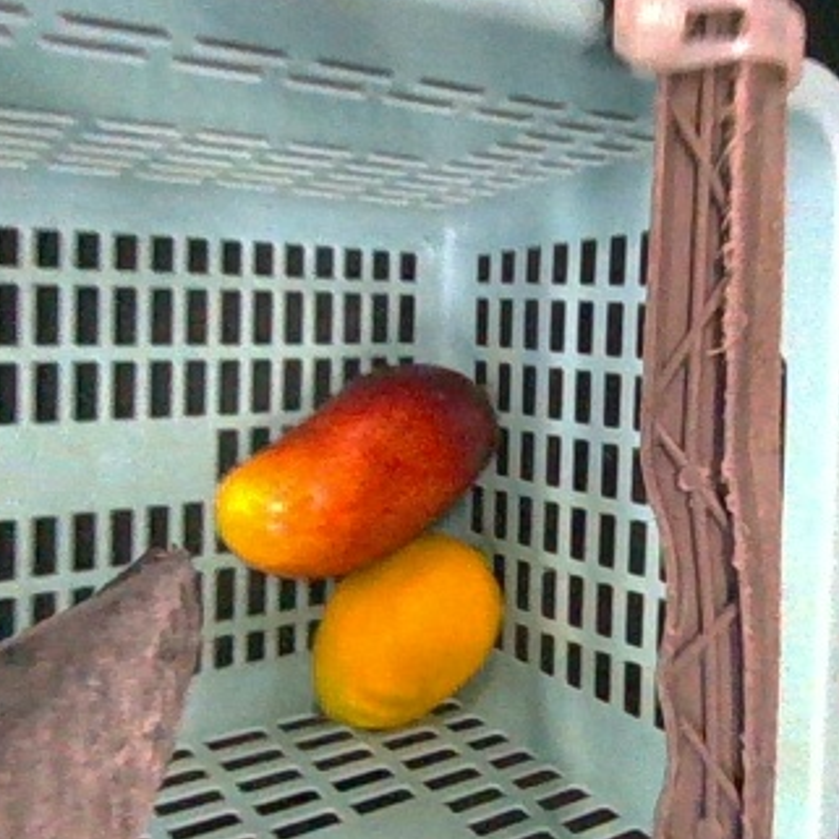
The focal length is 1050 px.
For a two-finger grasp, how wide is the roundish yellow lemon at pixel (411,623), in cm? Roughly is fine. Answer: 8
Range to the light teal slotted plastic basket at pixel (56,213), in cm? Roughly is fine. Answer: 36
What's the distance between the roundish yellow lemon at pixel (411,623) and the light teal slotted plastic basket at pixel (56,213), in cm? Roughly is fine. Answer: 20
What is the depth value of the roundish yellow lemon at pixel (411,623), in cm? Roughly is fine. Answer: 40
